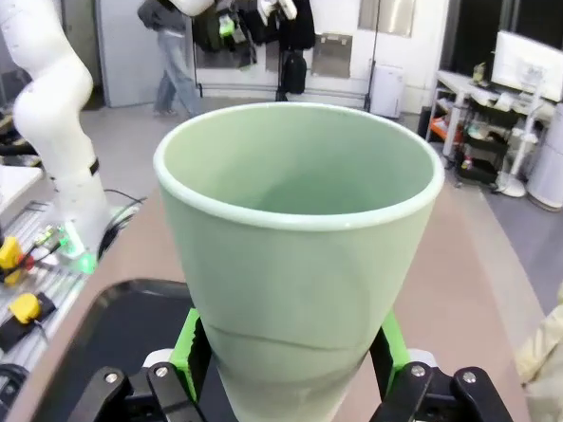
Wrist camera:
[INFO] distance the surface at (464, 137) to the surface at (301, 319): 108.2 inches
[INFO] dist the surface at (274, 139) to the surface at (529, 260): 88.9 inches
[INFO] depth reading for the surface at (64, 120): 20.0 inches
